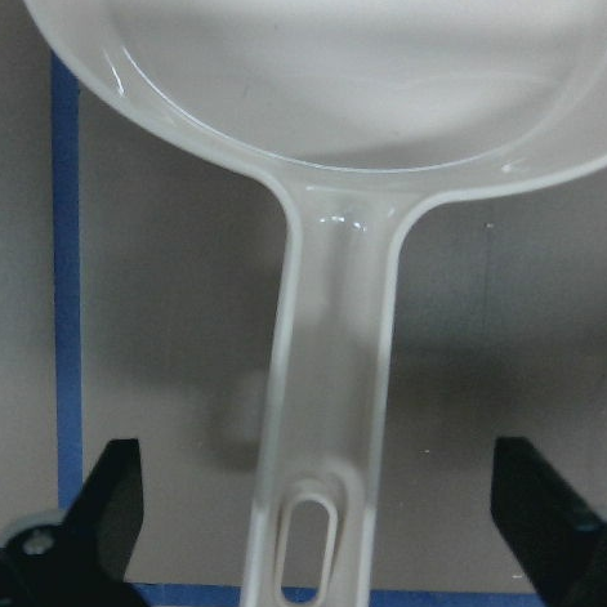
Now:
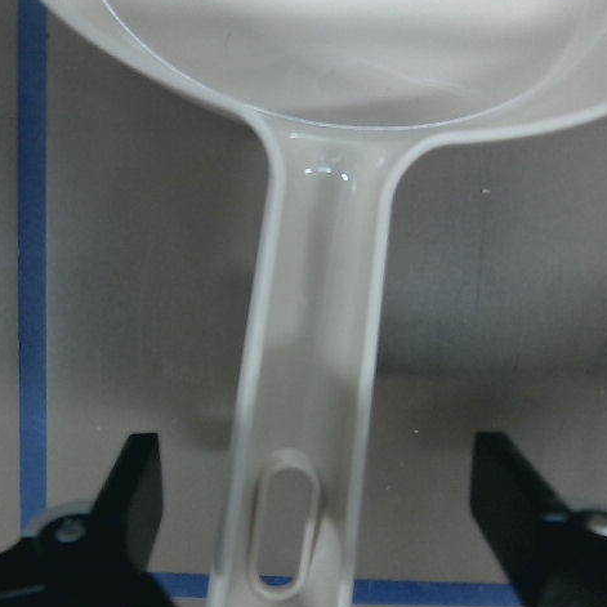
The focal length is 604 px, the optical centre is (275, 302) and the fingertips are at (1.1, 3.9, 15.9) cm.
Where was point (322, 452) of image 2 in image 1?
[339, 473]
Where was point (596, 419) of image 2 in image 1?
[598, 438]
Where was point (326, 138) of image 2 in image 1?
[339, 189]
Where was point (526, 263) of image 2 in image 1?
[529, 292]
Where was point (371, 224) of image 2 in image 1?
[382, 271]
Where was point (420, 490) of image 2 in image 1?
[432, 506]
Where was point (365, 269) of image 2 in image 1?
[376, 309]
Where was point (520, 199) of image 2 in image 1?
[522, 232]
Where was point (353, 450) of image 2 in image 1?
[368, 466]
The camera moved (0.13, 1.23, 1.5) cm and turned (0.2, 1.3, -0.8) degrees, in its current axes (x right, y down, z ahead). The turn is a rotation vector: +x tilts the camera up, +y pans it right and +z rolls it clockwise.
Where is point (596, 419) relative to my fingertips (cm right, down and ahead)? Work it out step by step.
Match in image 1: (598, 438)
Lens distortion: small
Without the rotation = (598, 438) rotated by (-0.2, -1.3, 0.8) degrees = (579, 443)
Shift in y = 443 - 419 = 24 px
Pixels from centre = 443 - 302 = 141 px
Depth = (focal length * move down - pixels from centre * move ahead) / shift = (604 * 1.23 - 141 * 1.5) / 24 = (742.92 - 211.5) / 24 = 531.42 / 24 = 22.1 cm
Right of the camera = (x - centre x) * depth / focal length = (596 - 275) * 22.1 / 604 = 11.7 cm
Down from the camera = (y - centre y) * depth / focal length = (419 - 302) * 22.1 / 604 = 4.3 cm
Offset = (right, down, depth) - fingertips = (11.7, 4.3, 22.1) - (1.1, 3.9, 15.9) = (10.6, 0.4, 6.2) cm
Is that point where the fingertips would close? no
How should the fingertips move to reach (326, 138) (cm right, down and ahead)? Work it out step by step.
Match in image 1: (339, 189)
Lens distortion: small
Without the rotation = (339, 189) rotated by (-0.2, -1.3, 0.8) degrees = (327, 192)
Shift in y = 192 - 138 = 54 px
Pixels from centre = 192 - 302 = -110 px
Depth = (focal length * move down - pixels from centre * move ahead) / shift = (604 * 1.23 - (-110) * 1.5) / 54 = (742.92 - (-165)) / 54 = 907.92 / 54 = 16.8 cm
Right of the camera = (x - centre x) * depth / focal length = (326 - 275) * 16.8 / 604 = 1.4 cm
Down from the camera = (y - centre y) * depth / focal length = (138 - 302) * 16.8 / 604 = -4.6 cm
Offset = (right, down, depth) - fingertips = (1.4, -4.6, 16.8) - (1.1, 3.9, 15.9) = (0.3, -8.5, 0.9) cm
Is that point where the fingertips would close? no
